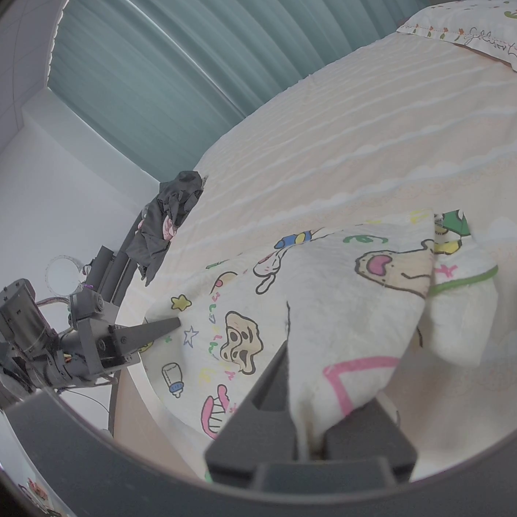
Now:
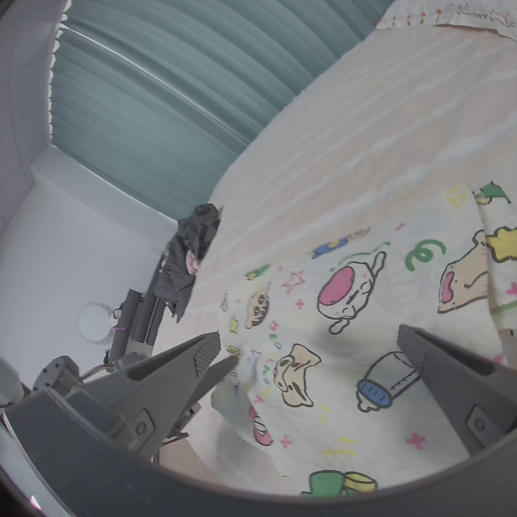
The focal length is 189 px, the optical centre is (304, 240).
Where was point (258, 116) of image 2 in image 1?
[260, 91]
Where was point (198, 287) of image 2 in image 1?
[171, 253]
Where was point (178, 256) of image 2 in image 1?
[156, 219]
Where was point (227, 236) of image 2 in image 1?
[206, 207]
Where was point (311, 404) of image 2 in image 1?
[251, 372]
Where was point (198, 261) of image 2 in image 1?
[174, 228]
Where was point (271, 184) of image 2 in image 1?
[257, 165]
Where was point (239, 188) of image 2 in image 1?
[226, 162]
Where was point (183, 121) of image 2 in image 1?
[184, 82]
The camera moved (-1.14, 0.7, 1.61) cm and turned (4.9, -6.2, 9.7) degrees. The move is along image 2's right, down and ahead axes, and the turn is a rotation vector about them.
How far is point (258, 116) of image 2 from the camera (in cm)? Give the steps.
In image 1: (260, 91)
Lens distortion: too large to triangulate
Estimated depth ≈ 129.2 cm
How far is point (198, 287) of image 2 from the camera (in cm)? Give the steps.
In image 1: (171, 253)
Lens distortion: too large to triangulate
Estimated depth ≈ 51.6 cm
